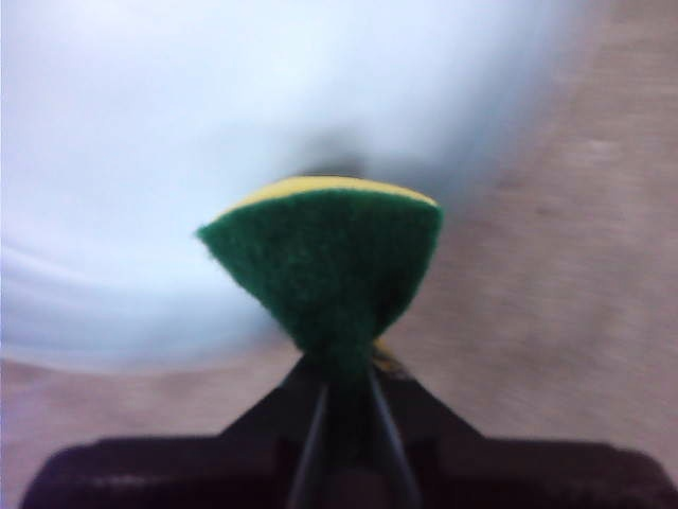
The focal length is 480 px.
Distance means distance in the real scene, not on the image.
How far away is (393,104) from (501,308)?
0.101 meters

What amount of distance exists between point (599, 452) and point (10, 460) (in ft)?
0.631

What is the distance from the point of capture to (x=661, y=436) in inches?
9.21

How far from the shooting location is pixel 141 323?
18.3 centimetres

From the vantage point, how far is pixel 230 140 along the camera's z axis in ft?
0.606

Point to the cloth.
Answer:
(323, 260)

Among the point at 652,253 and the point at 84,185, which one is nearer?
the point at 84,185

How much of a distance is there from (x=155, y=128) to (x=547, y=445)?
6.65 inches

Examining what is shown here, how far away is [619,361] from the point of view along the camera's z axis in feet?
0.754

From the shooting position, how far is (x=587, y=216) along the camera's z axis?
9.05 inches

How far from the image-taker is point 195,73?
179mm

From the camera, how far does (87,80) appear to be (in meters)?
0.173

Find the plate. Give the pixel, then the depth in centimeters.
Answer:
[213, 127], 18.3 centimeters

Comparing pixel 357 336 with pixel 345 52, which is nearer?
pixel 357 336

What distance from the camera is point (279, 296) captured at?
0.367ft

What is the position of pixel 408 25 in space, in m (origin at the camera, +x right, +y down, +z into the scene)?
(0.025, -0.092, 0.195)

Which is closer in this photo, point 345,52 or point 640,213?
point 345,52

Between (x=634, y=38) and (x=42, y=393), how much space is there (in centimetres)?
31.6

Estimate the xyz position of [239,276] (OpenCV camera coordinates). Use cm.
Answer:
(-2.7, 0.6, 11.9)
